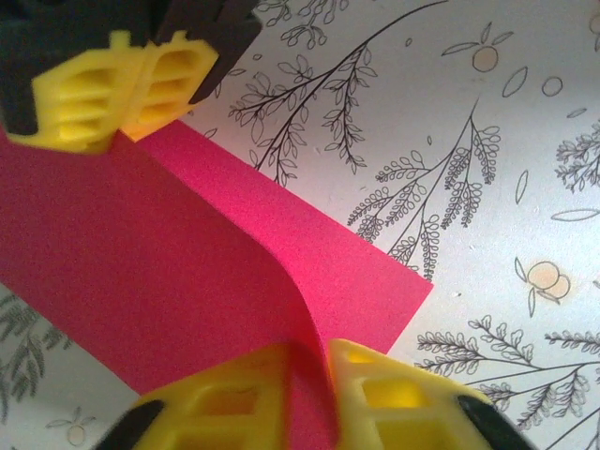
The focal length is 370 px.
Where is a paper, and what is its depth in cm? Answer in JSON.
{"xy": [144, 271], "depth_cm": 12.6}
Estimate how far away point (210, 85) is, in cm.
9.7
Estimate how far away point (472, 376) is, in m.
0.122
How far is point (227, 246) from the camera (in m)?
0.115
